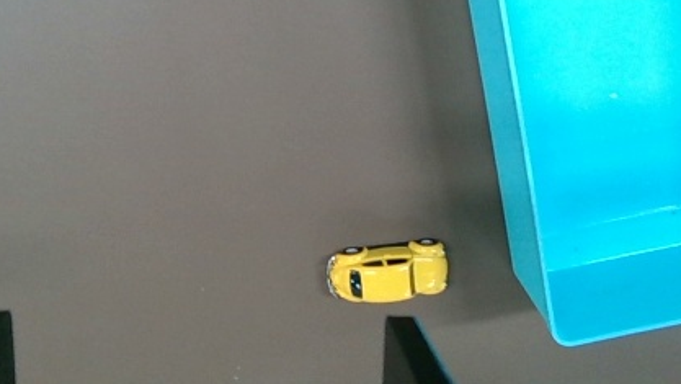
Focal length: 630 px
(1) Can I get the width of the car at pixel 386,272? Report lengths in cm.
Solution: ~5.0 cm
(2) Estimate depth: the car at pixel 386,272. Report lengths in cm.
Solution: ~56.0 cm
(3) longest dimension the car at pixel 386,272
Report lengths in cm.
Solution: ~10.8 cm
